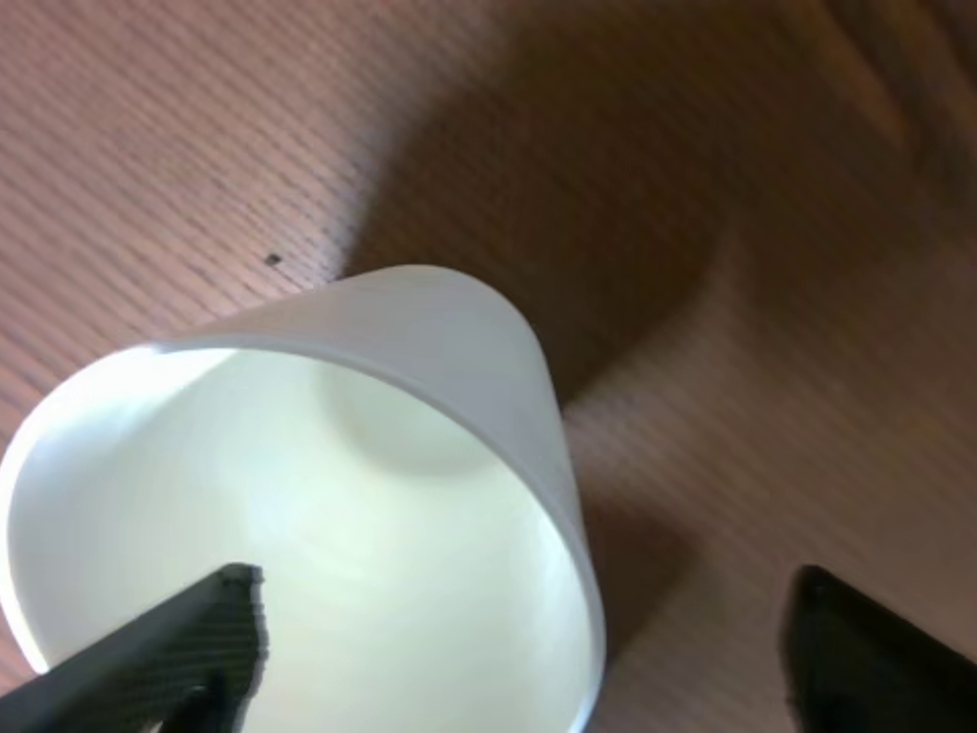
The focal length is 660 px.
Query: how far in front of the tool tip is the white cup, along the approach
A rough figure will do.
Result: Around 5 centimetres forward.
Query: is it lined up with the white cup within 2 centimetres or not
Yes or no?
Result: no
